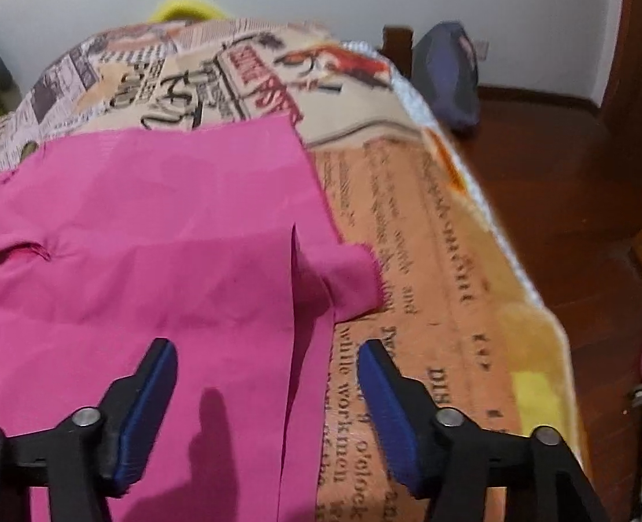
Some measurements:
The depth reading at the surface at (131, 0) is 0.971 m.
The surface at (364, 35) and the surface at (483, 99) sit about 0.682 m from each other.
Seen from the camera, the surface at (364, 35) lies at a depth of 1.259 m.
